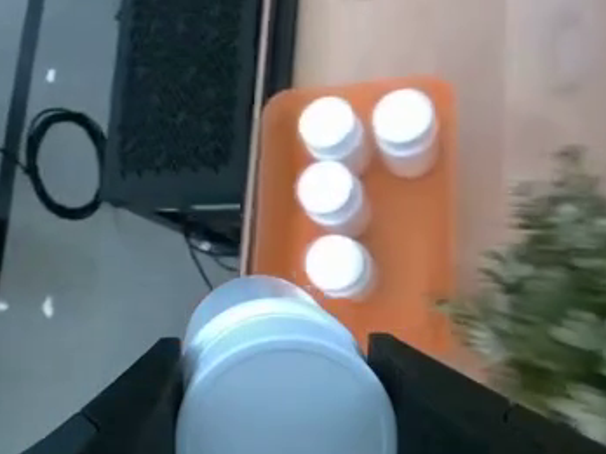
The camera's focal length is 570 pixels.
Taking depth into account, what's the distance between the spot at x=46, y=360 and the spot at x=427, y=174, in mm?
1309
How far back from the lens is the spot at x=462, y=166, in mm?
428
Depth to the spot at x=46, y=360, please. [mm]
1410
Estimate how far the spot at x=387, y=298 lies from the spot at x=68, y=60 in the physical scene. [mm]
1514
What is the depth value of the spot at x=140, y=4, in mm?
891
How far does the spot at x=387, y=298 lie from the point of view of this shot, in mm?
419
